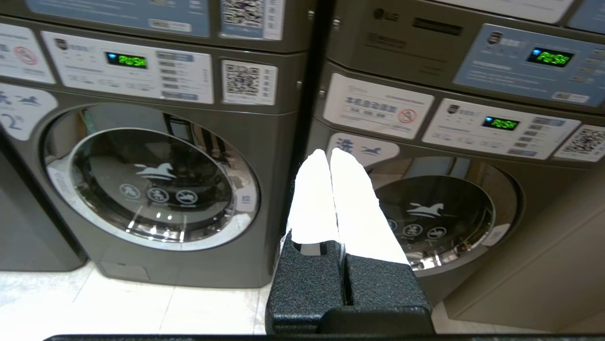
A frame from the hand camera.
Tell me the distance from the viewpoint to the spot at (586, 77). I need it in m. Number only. 0.520
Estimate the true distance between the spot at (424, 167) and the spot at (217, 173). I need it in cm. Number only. 48.9
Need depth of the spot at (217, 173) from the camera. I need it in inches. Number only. 30.2
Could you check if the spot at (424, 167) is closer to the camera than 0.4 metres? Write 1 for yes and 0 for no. 0
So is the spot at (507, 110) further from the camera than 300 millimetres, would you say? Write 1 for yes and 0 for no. 1
